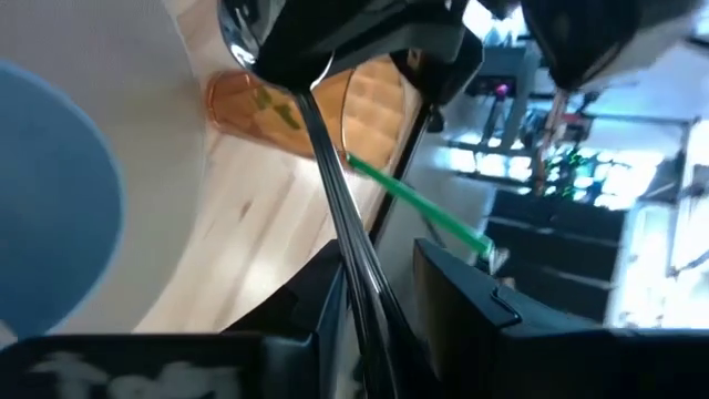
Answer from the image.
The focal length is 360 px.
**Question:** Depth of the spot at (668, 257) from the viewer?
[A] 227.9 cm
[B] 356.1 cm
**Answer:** B

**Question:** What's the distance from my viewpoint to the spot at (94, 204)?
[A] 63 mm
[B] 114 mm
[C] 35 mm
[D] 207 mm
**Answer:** D

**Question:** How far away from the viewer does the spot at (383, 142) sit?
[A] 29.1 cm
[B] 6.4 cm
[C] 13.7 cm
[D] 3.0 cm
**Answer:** A

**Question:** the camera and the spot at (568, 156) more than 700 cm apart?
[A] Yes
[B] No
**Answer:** B

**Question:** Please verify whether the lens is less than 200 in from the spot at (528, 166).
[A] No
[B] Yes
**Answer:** B

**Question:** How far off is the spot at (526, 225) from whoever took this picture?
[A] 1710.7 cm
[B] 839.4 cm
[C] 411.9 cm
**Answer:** C

